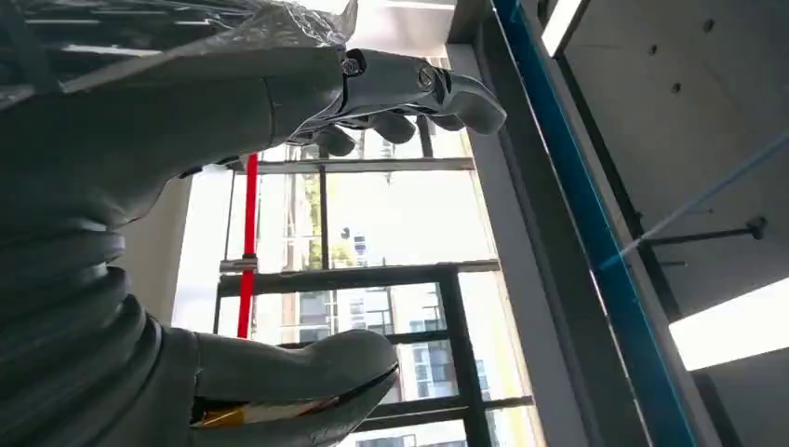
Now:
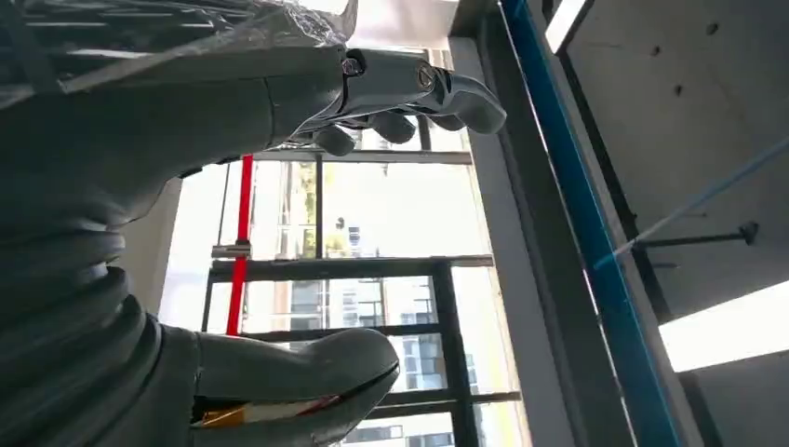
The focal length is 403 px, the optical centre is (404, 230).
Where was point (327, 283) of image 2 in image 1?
[334, 293]
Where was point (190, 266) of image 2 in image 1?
[198, 281]
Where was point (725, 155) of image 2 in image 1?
[727, 151]
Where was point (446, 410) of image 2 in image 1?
[458, 417]
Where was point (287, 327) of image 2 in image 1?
[297, 338]
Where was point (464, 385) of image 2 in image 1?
[476, 391]
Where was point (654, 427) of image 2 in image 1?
[669, 428]
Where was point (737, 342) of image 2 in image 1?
[749, 338]
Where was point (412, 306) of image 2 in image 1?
[421, 314]
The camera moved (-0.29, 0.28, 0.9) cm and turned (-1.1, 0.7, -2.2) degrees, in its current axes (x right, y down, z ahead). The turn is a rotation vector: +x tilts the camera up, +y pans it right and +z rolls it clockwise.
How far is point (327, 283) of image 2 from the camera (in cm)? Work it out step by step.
Match in image 1: (334, 293)
Lens distortion: small
With the camera's turn undone = (334, 293) rotated by (1.1, -0.7, 2.2) degrees = (327, 282)
Shift in y = 282 - 283 = -1 px, too small to triangulate
Estimated depth ~ 344.4 cm
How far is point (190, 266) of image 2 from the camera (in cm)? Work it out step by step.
Match in image 1: (198, 281)
Lens distortion: small
With the camera's turn undone = (198, 281) rotated by (1.1, -0.7, 2.2) degrees = (191, 265)
Shift in x = 191 - 190 = 1 px, too small to triangulate
Estimated depth ~ 87.3 cm
